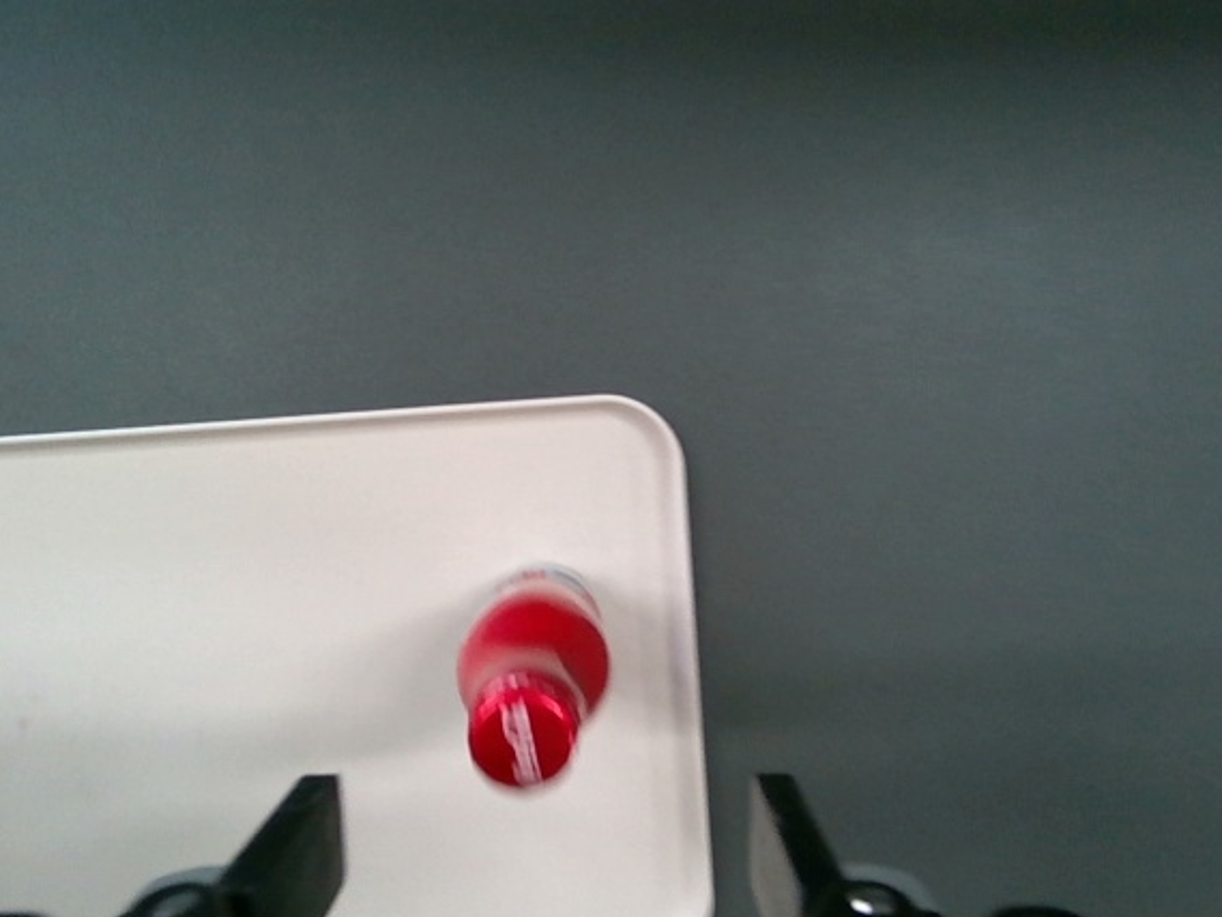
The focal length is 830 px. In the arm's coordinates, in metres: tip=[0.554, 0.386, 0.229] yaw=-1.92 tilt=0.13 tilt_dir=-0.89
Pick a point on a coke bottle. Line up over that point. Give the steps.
Coke bottle: pixel (531, 688)
Spot straight below the gripper: (538, 708)
Offset right in the image: about -0.002 m
Offset up in the image: about 0.005 m
Image right, in the arm's axes = (cos(yaw), sin(yaw)) = (cos(-1.92), sin(-1.92)) = (-0.342, -0.940)
Image up, in the arm's axes = (-sin(yaw), cos(yaw)) = (0.940, -0.342)
Move = offset right * image right + offset up * image up = -0.002 * (-0.342, -0.940) + 0.005 * (0.940, -0.342) = (0.005, 0.000) m
Goal = tip + move = (0.554, 0.386) + (0.005, 0.000) = (0.559, 0.386) m
Distance to move = sqrt(0.005^2 + 0.000^2) = 0.005 m
Lined up already (within 0.02 m)? 0.005 < 0.02, so yes
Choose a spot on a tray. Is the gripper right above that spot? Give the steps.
Tray: pixel (153, 688)
Spot straight below the gripper: (538, 708)
Offset right in the image: about -0.172 m
Offset up in the image: about -0.022 m (measured in the arm's xy plane; from this camera angle, the point appears above the landing spot)
Image right, in the arm's axes = (cos(yaw), sin(yaw)) = (cos(-1.92), sin(-1.92)) = (-0.342, -0.940)
Image up, in the arm's axes = (-sin(yaw), cos(yaw)) = (0.940, -0.342)
Move = offset right * image right + offset up * image up = -0.172 * (-0.342, -0.940) + (-0.022) * (0.940, -0.342) = (0.038, 0.169) m
Goal = tip + move = (0.554, 0.386) + (0.038, 0.169) = (0.592, 0.555) m
Distance to move = sqrt(0.038^2 + 0.169^2) = 0.173 m
Lined up (within 0.02 m)? 0.173 >= 0.02, so no
